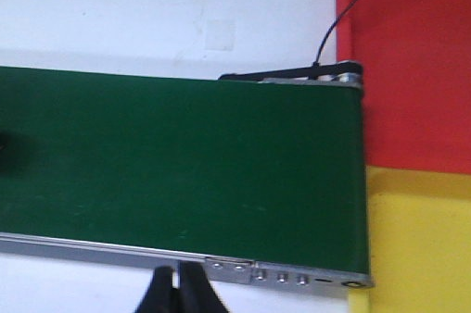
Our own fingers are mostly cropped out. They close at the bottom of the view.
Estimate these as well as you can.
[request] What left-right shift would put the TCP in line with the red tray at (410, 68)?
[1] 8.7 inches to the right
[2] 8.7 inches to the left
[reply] 1
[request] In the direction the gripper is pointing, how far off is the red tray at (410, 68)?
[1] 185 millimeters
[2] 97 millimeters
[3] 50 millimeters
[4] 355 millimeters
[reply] 4
